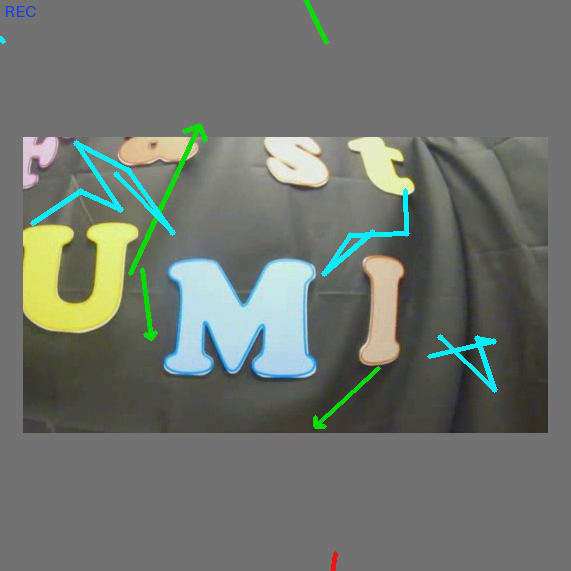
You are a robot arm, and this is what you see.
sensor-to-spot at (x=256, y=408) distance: 80.3 centimetres
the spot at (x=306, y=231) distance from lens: 99.6 centimetres
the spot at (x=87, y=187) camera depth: 84.7 centimetres
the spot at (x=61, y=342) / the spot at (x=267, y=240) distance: 68.6 centimetres
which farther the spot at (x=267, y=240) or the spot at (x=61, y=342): The spot at (x=267, y=240)
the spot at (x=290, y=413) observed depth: 82.8 centimetres
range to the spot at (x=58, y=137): 90.4 centimetres
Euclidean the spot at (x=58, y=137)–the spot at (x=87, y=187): 39.0 centimetres
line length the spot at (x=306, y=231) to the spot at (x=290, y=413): 60.3 centimetres
